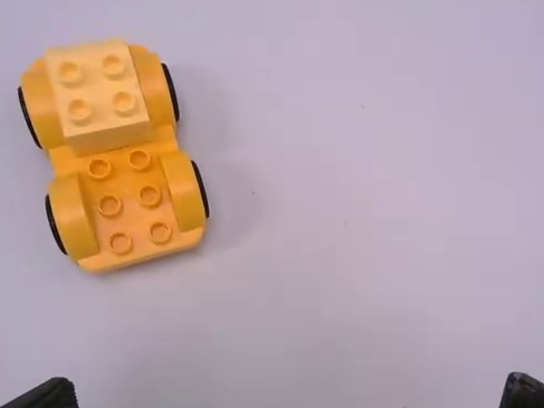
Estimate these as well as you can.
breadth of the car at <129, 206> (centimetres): 5
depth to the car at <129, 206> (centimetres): 18
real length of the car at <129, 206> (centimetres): 9
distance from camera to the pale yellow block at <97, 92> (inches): 7
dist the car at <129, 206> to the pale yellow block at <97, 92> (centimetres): 4
